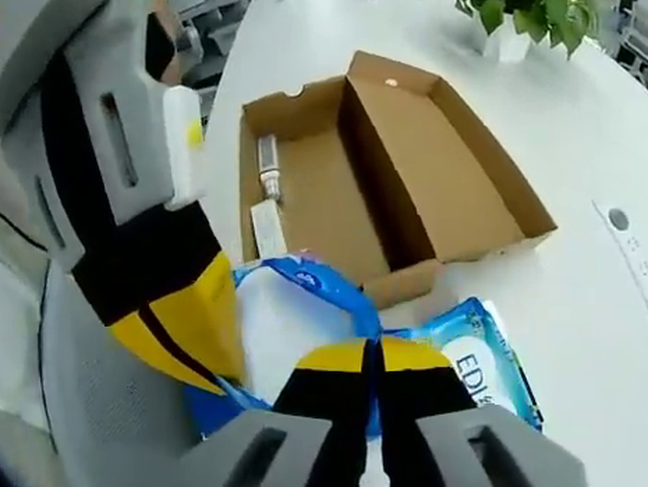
I'd like the distance from the camera to the spot at pixel (538,380).
about 21.5 cm

What is the direct line distance between the spot at pixel (553,99) and the spot at pixel (563,249)?
about 34.5 cm

Find the distance between the spot at pixel (414,14) and the spot at pixel (505,359).
about 90.1 cm

Is the spot at pixel (573,313) less than 41 cm from the camera? Answer yes or no.
yes

Which is nearest the camera out of the spot at pixel (553,99) and the spot at pixel (505,359)?
the spot at pixel (505,359)

Estimate depth: the spot at pixel (563,249).
about 26.8 cm

